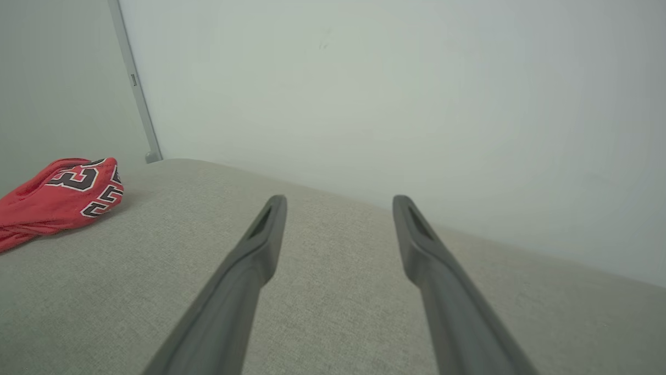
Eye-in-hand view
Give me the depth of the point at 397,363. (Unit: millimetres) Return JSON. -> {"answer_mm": 229}
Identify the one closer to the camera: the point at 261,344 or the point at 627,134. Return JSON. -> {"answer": "point at 261,344"}
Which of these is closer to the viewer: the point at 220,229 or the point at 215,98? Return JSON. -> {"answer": "point at 220,229"}
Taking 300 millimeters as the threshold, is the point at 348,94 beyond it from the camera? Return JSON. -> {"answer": true}
